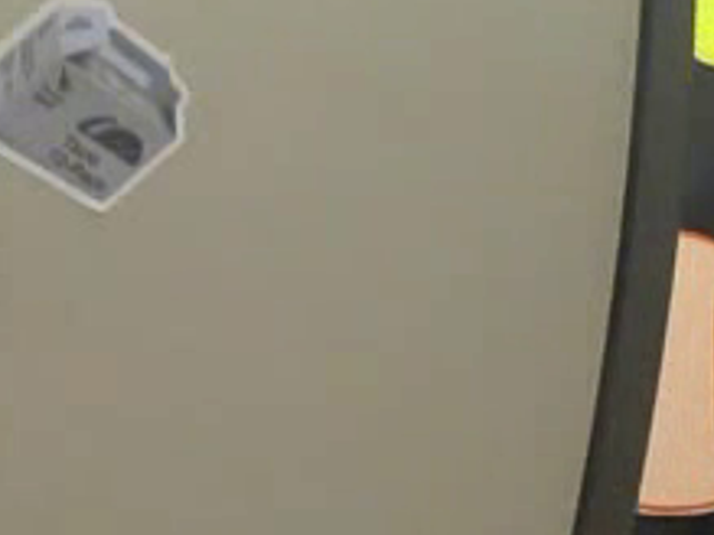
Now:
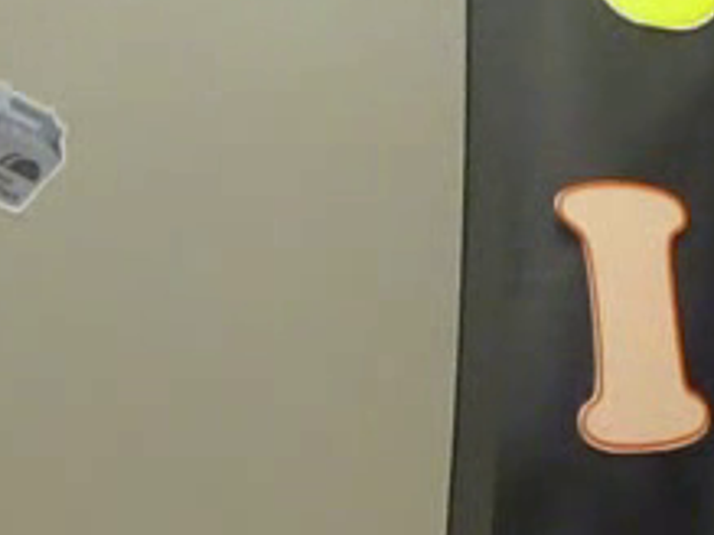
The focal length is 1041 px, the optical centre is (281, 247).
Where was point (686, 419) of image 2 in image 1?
out of view
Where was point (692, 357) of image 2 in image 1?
out of view
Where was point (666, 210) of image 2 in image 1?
out of view
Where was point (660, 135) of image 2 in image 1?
out of view
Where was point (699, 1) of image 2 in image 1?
out of view
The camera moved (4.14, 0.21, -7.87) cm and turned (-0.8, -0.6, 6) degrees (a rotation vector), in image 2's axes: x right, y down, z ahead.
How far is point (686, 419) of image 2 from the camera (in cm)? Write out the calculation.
In image 1: out of view, so can't triangulate
Estimated depth: about 106.3 cm
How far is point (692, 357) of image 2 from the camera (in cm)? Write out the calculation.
In image 1: out of view, so can't triangulate
Estimated depth: about 108.5 cm
